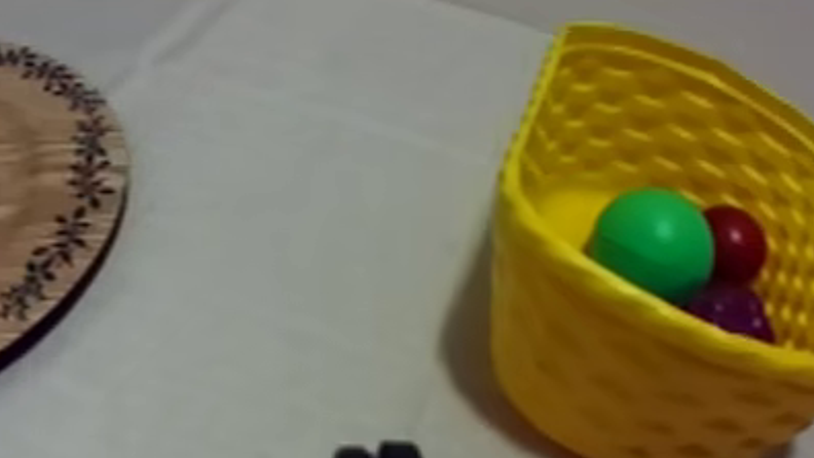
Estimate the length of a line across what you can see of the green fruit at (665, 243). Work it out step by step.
Actual size ≈ 5.9 cm
Edge pixels: (605, 210), (709, 268)
Apparent size = √((709 − 605)² + (268 − 210)²) = 119 px
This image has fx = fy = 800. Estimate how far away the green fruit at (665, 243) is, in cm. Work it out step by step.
Distance from the camera = focal length × actual size ÷ apparent size = 800 × 5.9 ÷ 119 = 39.7 cm
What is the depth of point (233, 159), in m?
0.423
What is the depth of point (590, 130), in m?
0.428
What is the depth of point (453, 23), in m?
0.589
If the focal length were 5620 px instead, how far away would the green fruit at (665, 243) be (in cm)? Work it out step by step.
Distance from the camera = focal length × actual size ÷ apparent size = 5620 × 5.9 ÷ 119 = 278.6 cm
